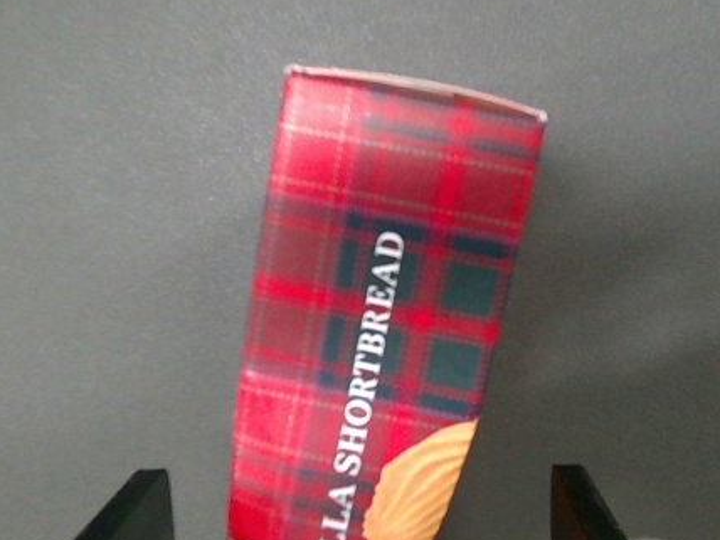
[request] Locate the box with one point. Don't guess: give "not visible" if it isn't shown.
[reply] (x=384, y=338)
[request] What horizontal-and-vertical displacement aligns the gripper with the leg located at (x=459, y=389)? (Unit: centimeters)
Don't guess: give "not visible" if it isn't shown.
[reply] not visible
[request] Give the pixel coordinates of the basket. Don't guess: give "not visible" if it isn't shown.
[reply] not visible
